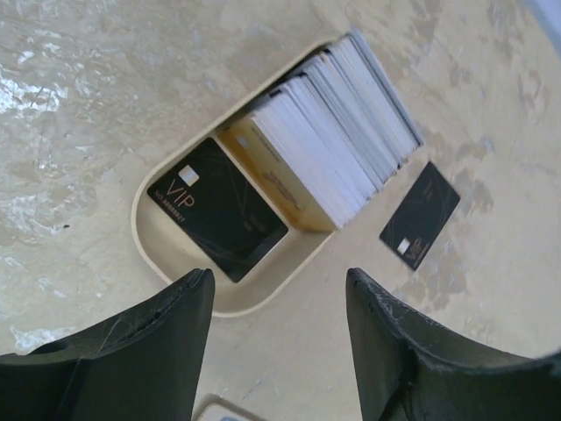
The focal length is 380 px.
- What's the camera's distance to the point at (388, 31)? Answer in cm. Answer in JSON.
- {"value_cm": 29.8}
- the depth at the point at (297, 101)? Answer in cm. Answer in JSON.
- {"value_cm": 20.6}
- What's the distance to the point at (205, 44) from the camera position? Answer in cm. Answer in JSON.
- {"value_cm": 24.4}
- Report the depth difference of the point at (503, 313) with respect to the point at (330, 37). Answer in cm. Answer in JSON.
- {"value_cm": 10.3}
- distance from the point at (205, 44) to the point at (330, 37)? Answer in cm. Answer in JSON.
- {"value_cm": 9.4}
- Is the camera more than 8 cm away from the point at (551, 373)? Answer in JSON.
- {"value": false}
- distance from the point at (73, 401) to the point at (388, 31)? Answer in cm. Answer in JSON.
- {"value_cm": 32.0}
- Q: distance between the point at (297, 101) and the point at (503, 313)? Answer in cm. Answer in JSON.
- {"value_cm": 33.1}
